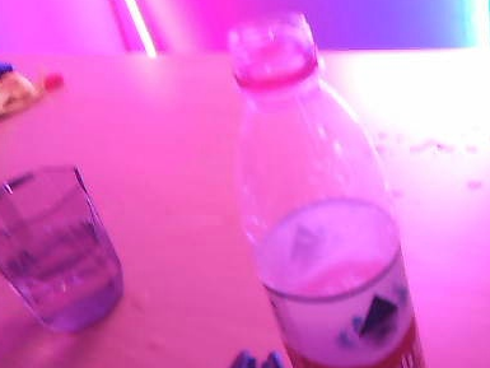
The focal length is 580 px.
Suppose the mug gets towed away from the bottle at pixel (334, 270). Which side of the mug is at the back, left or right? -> right
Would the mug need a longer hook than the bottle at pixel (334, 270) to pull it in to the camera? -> yes
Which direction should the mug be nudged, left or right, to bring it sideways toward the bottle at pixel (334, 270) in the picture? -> right
